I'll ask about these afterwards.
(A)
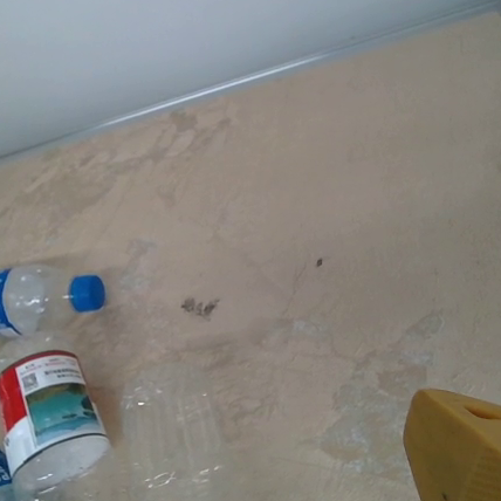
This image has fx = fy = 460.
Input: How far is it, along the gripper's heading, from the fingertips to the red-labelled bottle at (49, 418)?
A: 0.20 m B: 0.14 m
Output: B: 0.14 m
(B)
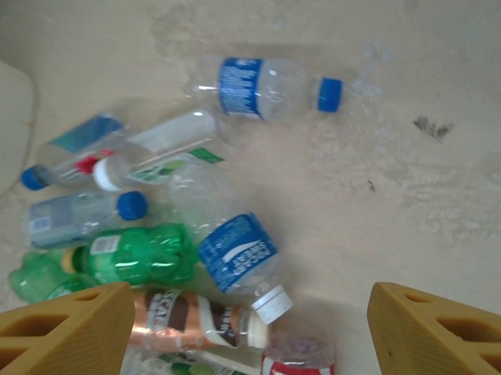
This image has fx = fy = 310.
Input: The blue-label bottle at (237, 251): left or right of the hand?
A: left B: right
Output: A: left
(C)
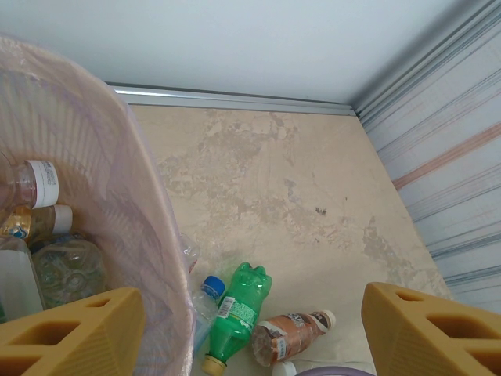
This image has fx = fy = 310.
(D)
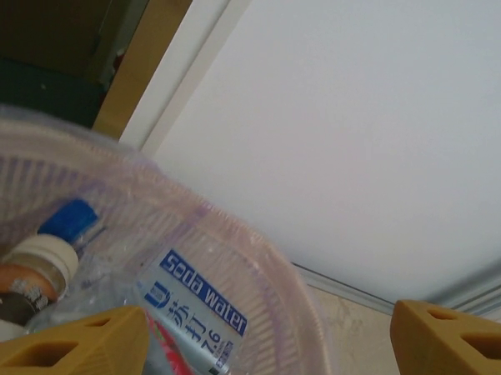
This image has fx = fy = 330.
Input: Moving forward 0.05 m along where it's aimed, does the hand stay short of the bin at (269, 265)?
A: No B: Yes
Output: B: Yes
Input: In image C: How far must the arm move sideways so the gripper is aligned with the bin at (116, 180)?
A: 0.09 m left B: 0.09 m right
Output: A: 0.09 m left
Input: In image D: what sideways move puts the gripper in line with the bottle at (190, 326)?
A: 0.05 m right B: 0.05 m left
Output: B: 0.05 m left
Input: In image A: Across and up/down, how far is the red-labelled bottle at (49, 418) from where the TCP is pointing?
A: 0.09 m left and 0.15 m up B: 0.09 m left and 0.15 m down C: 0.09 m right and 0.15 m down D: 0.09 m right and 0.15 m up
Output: B: 0.09 m left and 0.15 m down
